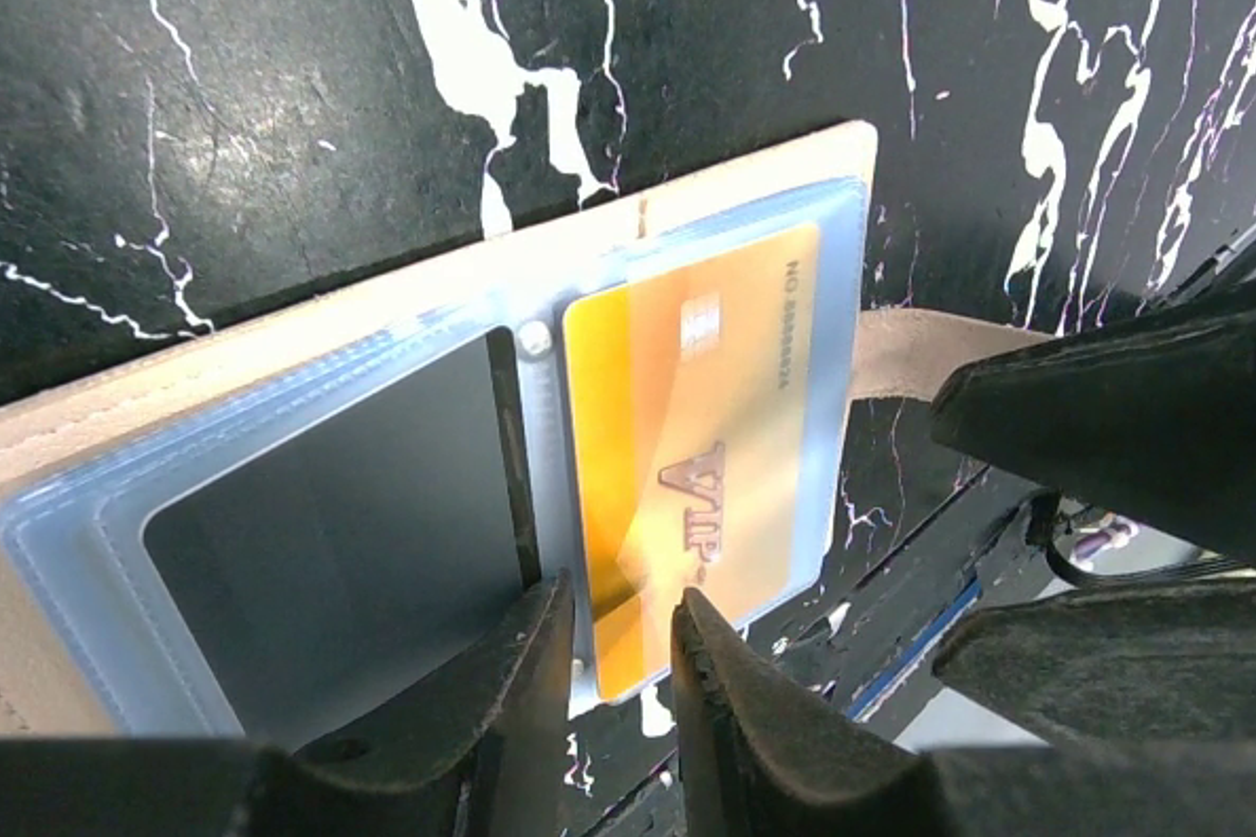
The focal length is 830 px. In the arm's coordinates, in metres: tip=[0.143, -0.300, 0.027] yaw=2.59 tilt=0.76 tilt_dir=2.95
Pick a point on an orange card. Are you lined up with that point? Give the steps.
Orange card: pixel (688, 444)
Going straight down, the gripper lands at: (607, 589)
Error right in the picture ≈ 0.019 m
Error up in the picture ≈ 0.023 m
Picture right, in the arm's axes = (cos(yaw), sin(yaw)) = (cos(2.59), sin(2.59)) = (-0.852, 0.524)
Picture up, in the arm's axes = (-sin(yaw), cos(yaw)) = (-0.524, -0.852)
Move = error right · picture right + error up · picture up = 0.019 · (-0.852, 0.524) + 0.023 · (-0.524, -0.852) = (-0.028, -0.010) m
New position = tip + move = (0.143, -0.300) + (-0.028, -0.010) = (0.115, -0.310) m
Distance to move = √((-0.028)² + (-0.010)²) = 0.030 m
Lined up (within 0.02 m)? 0.030 ≥ 0.02, so no
